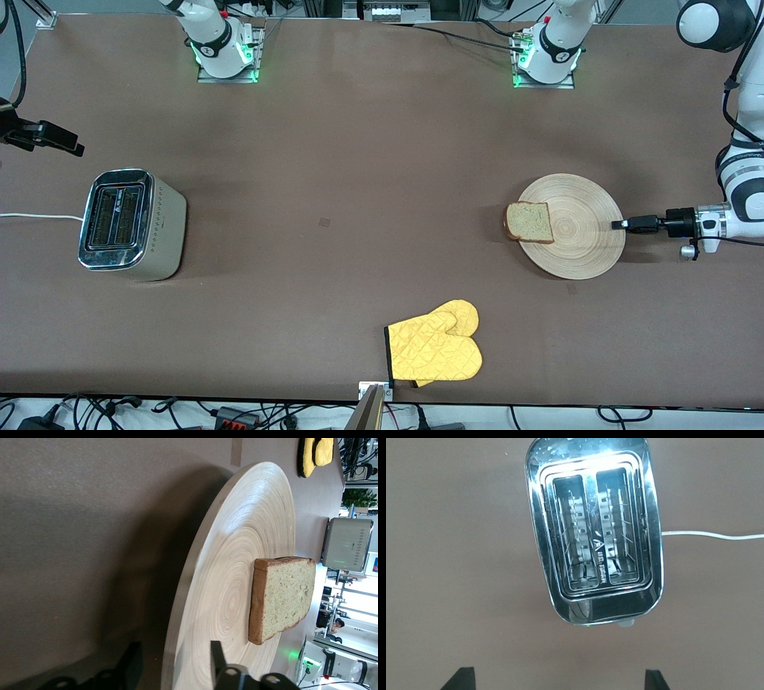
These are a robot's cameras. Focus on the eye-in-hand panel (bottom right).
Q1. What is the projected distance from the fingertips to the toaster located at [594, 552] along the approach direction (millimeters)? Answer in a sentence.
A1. The forward distance from the fingertips along the gripper's axis to the toaster located at [594, 552] is 208 millimeters.

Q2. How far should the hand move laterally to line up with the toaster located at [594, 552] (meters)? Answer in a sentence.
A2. To line the gripper up with the toaster located at [594, 552], it needs to move 0.029 meters right.

